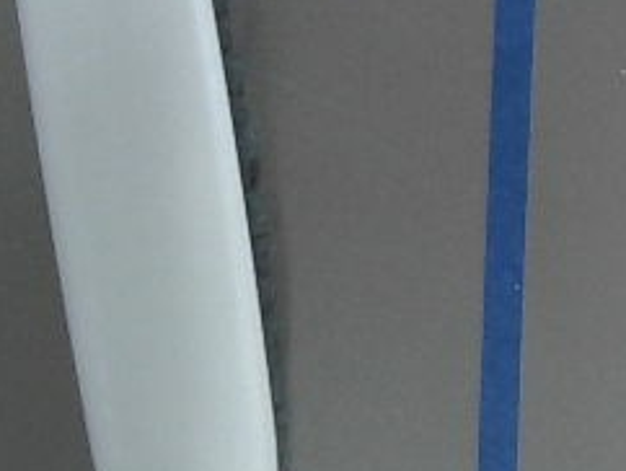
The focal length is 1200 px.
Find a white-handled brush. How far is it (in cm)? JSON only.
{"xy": [159, 291], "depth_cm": 27.6}
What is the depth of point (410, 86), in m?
0.298
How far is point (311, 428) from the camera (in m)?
0.305
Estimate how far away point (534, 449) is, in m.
0.307
